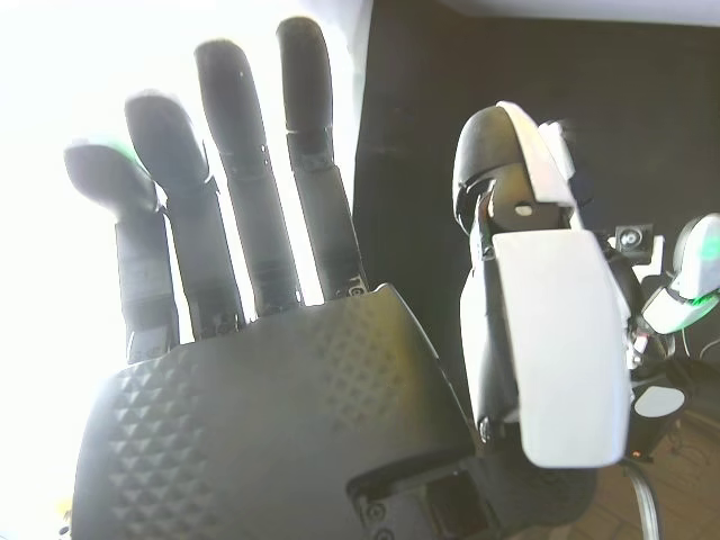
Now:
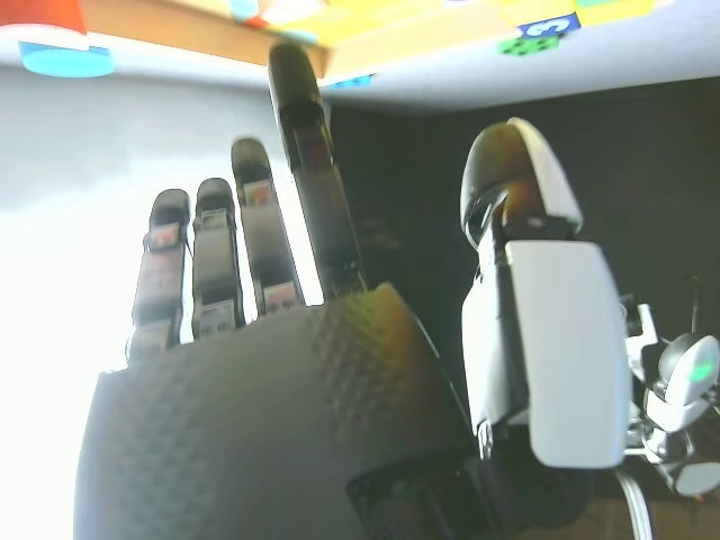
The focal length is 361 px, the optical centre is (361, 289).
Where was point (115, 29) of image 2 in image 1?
out of view
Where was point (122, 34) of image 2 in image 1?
out of view
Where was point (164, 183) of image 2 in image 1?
[252, 41]
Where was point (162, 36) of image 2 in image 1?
out of view
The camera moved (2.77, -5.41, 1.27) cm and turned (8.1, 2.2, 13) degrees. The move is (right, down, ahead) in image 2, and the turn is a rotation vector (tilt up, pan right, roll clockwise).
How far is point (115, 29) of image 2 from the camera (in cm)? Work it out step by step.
Same point in image 1: out of view, so can't triangulate
Depth: about 15.6 cm
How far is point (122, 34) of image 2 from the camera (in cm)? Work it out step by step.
Same point in image 1: out of view, so can't triangulate
Depth: about 15.8 cm
